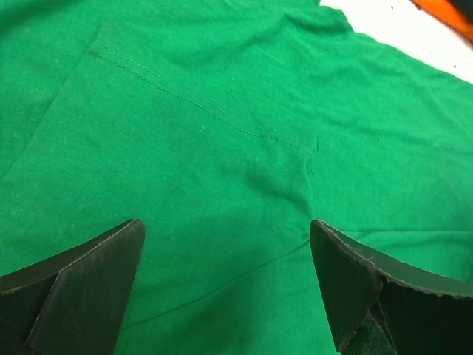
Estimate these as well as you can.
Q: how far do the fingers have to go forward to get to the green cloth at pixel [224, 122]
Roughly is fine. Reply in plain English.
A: The gripper's remaining advance to be level with the green cloth at pixel [224, 122] is 3 inches.
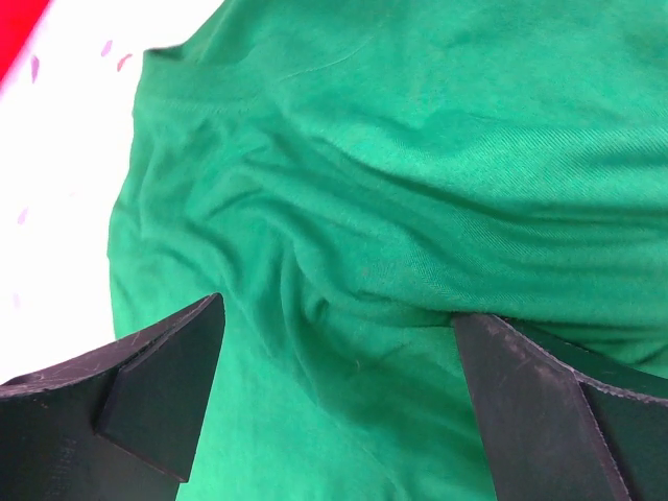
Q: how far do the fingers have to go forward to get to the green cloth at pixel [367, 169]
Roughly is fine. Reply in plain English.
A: The gripper's remaining advance to be level with the green cloth at pixel [367, 169] is 2 inches.
